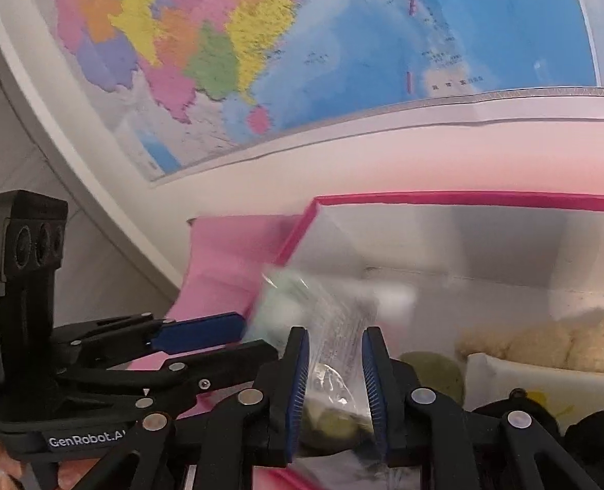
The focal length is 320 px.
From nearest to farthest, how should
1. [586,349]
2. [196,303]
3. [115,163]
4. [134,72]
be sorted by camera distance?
[586,349] < [134,72] < [196,303] < [115,163]

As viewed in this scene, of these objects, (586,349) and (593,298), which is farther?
(593,298)

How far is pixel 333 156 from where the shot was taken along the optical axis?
0.269 metres

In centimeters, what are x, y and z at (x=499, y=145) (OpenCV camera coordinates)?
(12.1, -6.4, 16.4)

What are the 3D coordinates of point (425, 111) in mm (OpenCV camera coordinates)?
(77, -87, 180)

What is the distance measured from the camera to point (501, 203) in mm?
148

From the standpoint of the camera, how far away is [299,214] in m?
0.382

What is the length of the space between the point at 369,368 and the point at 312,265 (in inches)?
6.38

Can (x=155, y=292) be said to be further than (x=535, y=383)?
Yes

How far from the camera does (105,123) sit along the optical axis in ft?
1.891

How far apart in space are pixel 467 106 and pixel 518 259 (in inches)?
4.02

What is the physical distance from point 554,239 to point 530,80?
92mm

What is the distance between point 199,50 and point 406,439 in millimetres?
324

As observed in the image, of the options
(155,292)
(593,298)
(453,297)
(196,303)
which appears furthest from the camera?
(155,292)

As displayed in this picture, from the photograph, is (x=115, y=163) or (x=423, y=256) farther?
(x=115, y=163)

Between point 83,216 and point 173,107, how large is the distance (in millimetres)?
1121

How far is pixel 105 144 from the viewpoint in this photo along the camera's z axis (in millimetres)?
702

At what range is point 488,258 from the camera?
0.607 feet

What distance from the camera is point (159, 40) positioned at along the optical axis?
0.269 m

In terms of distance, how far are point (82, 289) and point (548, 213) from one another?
150.6 cm

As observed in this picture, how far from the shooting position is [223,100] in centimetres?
29.2

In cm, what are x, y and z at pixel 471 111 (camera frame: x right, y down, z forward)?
(10.0, -8.2, 15.9)

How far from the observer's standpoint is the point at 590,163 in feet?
0.409
